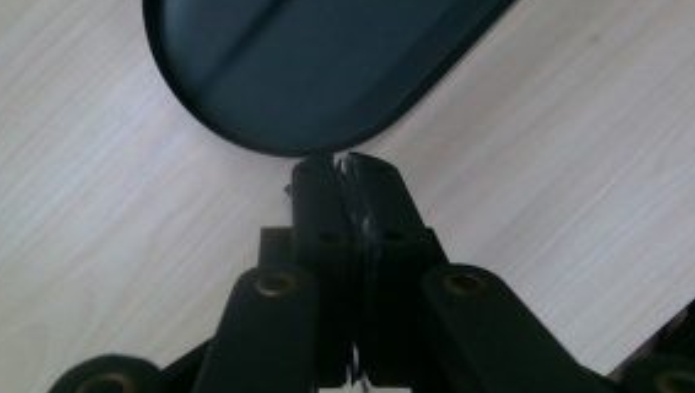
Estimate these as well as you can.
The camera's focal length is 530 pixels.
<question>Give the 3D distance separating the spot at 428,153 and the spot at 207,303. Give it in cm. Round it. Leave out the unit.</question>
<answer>15</answer>
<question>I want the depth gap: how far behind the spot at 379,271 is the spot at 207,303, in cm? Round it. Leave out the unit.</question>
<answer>22</answer>
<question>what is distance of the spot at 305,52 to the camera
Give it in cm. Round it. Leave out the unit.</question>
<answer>28</answer>
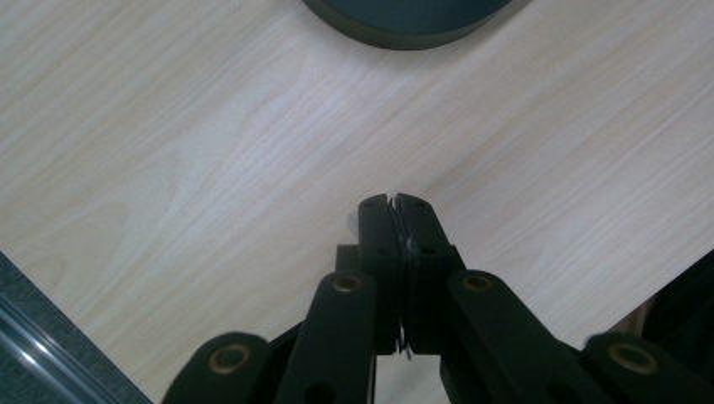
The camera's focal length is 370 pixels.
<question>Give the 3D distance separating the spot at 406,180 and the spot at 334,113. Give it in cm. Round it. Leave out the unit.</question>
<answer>6</answer>
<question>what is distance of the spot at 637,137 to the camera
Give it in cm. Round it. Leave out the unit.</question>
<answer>22</answer>
